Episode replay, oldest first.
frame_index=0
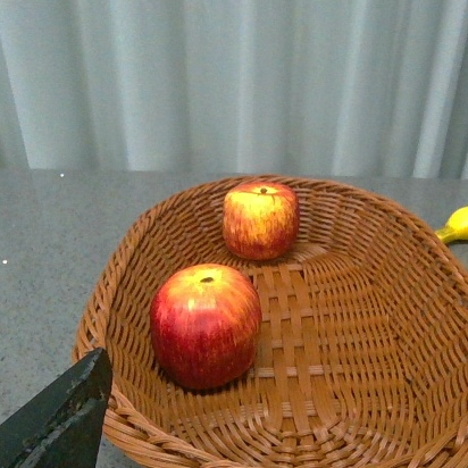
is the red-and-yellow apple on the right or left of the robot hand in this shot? left
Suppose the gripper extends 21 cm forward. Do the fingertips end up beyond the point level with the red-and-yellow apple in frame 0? yes
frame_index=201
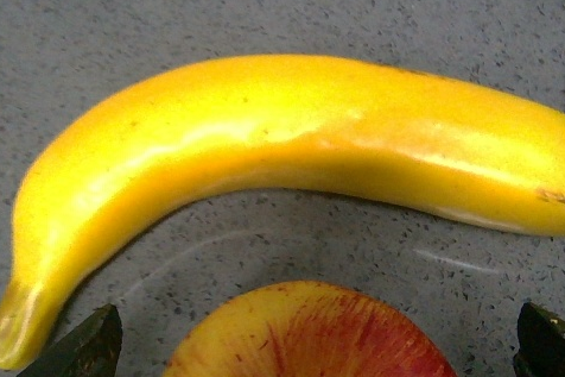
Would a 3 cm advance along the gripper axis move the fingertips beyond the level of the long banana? no
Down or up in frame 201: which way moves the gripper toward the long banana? up
